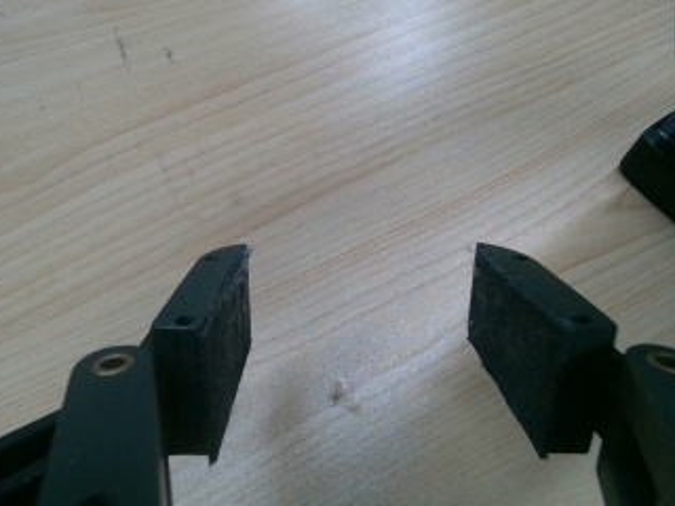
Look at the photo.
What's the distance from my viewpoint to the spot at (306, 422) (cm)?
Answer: It's 12.9 centimetres away.
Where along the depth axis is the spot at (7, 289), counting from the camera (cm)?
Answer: 15.4 centimetres from the camera.
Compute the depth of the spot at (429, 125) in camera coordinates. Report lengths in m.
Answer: Estimated at 0.187 metres.
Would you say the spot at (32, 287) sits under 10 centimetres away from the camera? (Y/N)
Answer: N
